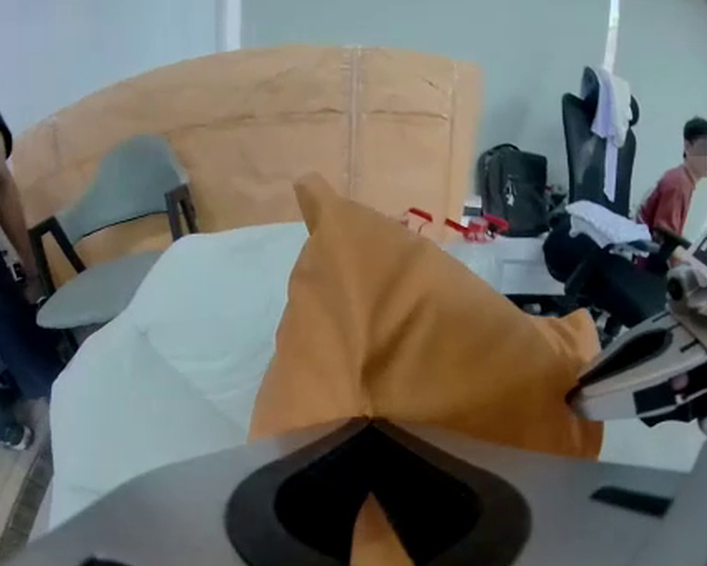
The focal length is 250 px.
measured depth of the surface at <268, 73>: 61.4 centimetres
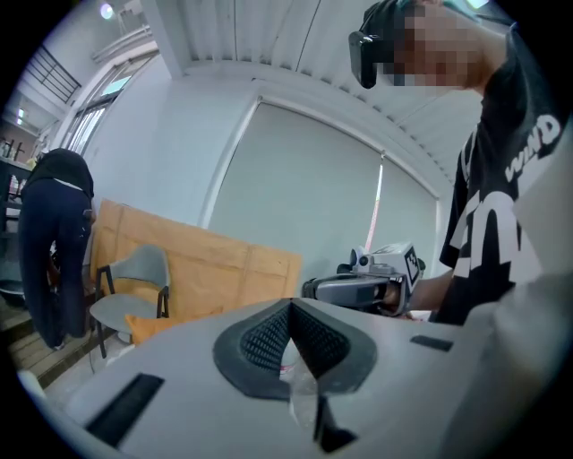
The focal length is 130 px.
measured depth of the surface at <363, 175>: 149.0 centimetres
